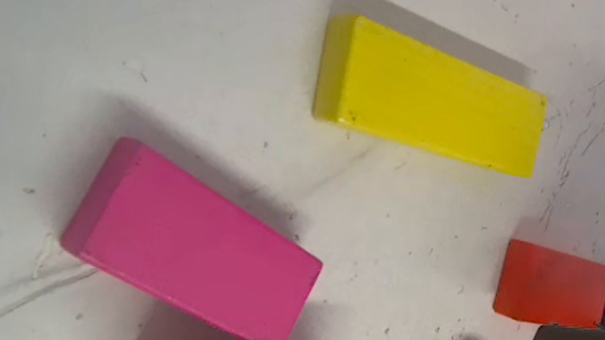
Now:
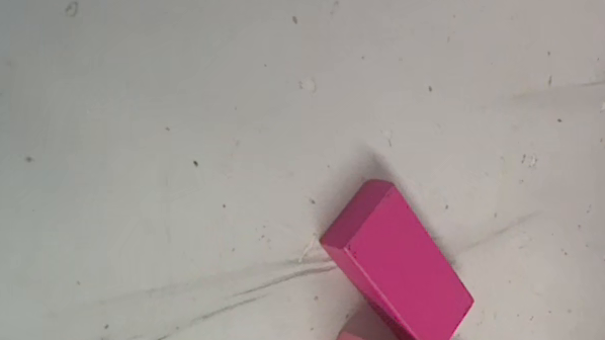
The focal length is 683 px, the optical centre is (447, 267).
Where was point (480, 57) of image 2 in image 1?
out of view
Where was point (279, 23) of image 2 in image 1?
out of view
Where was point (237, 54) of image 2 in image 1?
out of view
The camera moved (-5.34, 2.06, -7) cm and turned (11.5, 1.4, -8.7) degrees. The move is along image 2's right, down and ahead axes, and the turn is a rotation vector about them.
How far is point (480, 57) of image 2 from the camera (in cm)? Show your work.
Match in image 1: out of view, so can't triangulate
Estimated depth ≈ 26.4 cm
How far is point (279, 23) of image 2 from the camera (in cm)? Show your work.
Match in image 1: out of view, so can't triangulate
Estimated depth ≈ 20.7 cm
